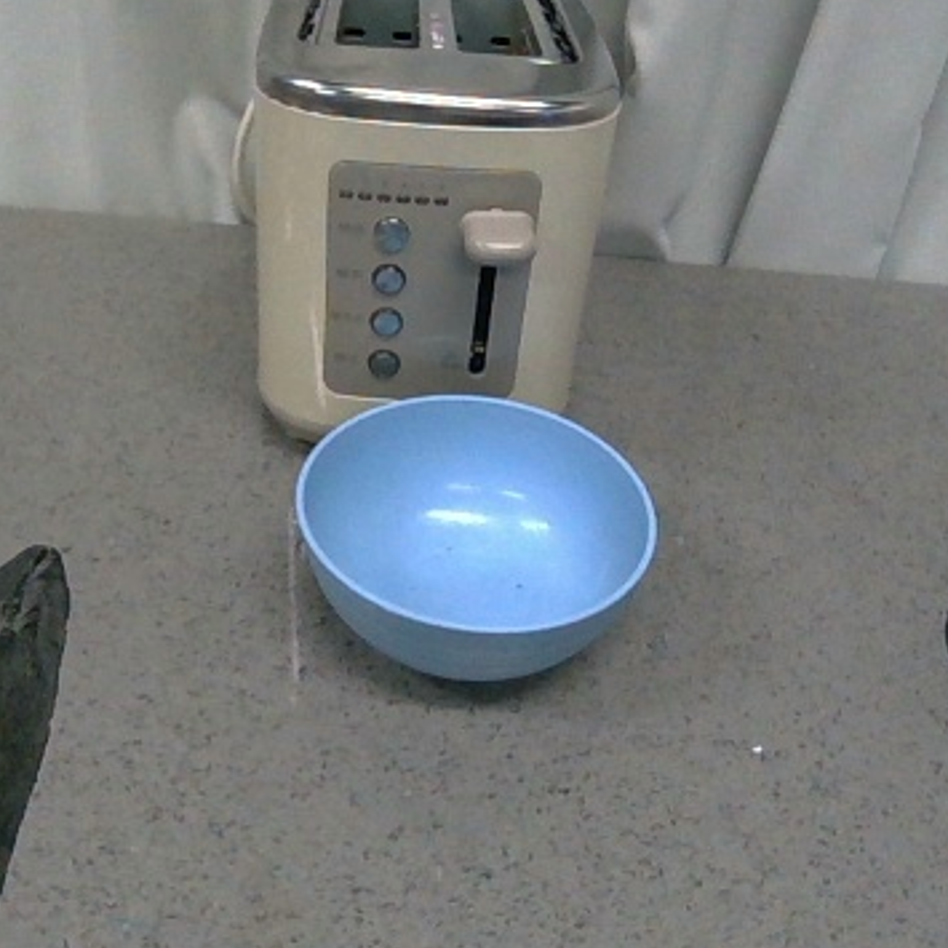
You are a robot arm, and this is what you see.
width of the blue bowl in scene (inches) = 5.2
the blue bowl depth value (inches) = 18.1
